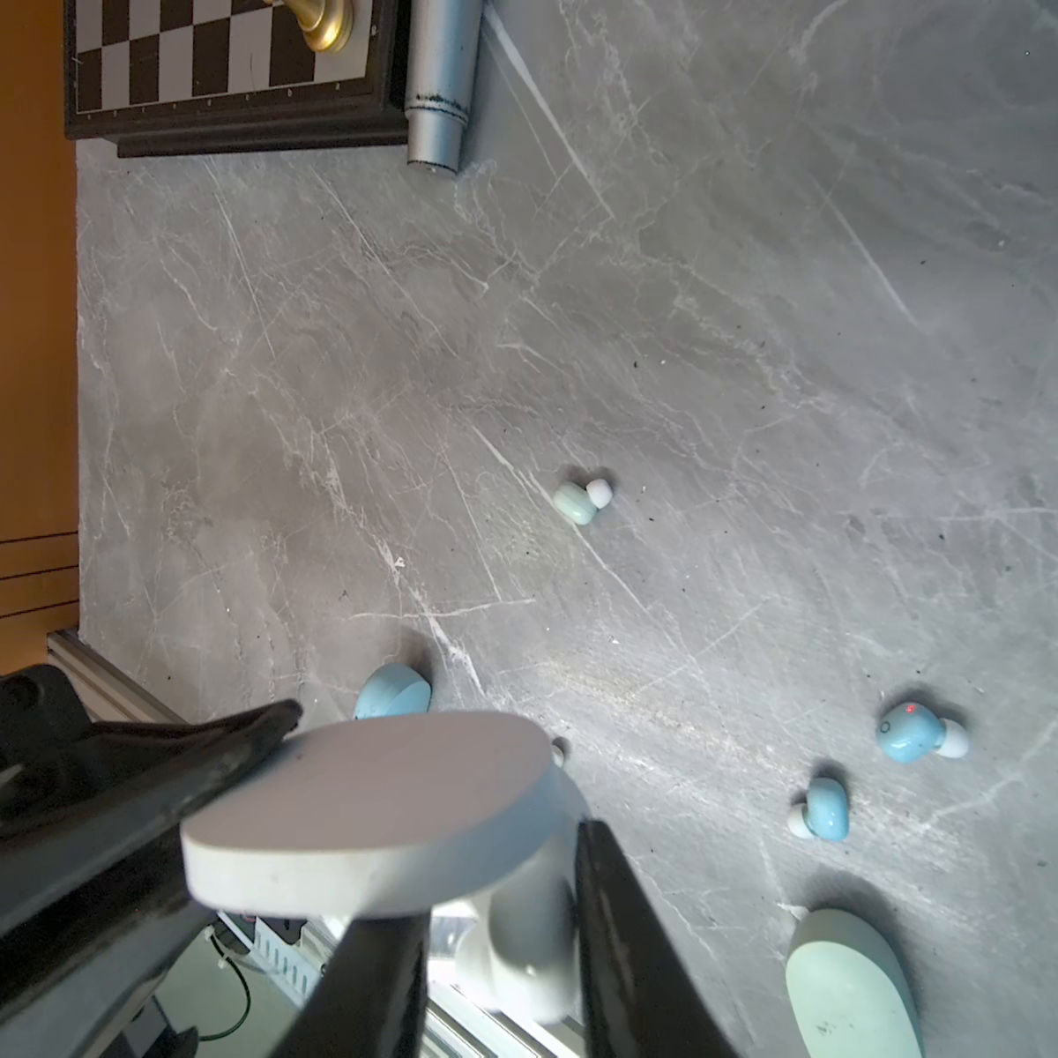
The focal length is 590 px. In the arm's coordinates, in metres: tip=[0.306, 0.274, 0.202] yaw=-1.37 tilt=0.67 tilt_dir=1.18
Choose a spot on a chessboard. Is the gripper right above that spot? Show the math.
Chessboard: pixel (183, 75)
Spot straight below the gripper: (741, 595)
Error right in the picture: about -0.313 m
Error up in the picture: about 0.265 m
Picture right, in the arm's axes = (cos(yaw), sin(yaw)) = (cos(-1.37), sin(-1.37)) = (0.199, -0.980)
Picture up, in the arm's axes = (-sin(yaw), cos(yaw)) = (0.980, 0.199)
Move = error right * picture right + error up * picture up = -0.313 * (0.199, -0.980) + 0.265 * (0.980, 0.199) = (0.197, 0.359) m
Goal = tip + move = (0.306, 0.274) + (0.197, 0.359) = (0.503, 0.633) m
Distance to move = sqrt(0.197^2 + 0.359^2) = 0.409 m
Lined up (within 0.02 m)? 0.409 >= 0.02, so no
